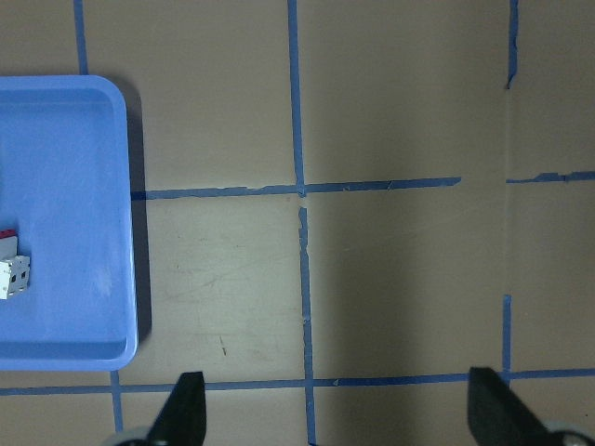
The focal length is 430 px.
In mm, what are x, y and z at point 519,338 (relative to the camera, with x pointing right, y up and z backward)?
(264, -137, -518)

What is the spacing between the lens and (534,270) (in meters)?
0.51

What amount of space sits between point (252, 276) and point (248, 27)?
283mm

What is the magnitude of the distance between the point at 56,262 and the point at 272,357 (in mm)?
282

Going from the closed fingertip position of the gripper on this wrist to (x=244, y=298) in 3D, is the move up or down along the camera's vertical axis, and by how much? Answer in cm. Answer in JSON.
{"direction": "down", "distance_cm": 3.1}

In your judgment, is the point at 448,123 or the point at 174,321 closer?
the point at 448,123

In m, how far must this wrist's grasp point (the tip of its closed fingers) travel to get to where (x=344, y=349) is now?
0.38

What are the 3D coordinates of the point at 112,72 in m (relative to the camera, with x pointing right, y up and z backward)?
(-0.211, 0.172, -0.486)

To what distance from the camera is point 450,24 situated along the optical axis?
1.555 feet

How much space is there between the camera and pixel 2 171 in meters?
0.50

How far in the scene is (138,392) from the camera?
533 mm

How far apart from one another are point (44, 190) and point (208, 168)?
0.20 m

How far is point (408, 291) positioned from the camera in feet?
1.68

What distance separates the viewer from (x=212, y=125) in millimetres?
491

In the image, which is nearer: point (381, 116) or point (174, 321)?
point (381, 116)

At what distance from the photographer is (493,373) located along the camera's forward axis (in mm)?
139

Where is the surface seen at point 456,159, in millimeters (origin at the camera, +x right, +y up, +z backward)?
(178, 75, -492)

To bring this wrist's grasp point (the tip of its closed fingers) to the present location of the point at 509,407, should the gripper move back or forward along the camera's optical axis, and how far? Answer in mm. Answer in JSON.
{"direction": "back", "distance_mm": 42}

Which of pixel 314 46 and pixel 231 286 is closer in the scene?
pixel 314 46

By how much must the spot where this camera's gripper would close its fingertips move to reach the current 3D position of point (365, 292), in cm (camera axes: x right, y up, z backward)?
(6.6, -2.3, -35.3)

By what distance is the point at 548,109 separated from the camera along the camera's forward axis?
1.587 ft

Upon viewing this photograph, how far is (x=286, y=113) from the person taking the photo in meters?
0.49

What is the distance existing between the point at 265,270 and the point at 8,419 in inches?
14.96

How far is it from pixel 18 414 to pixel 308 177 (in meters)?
0.47

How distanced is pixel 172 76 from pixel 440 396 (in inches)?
19.44
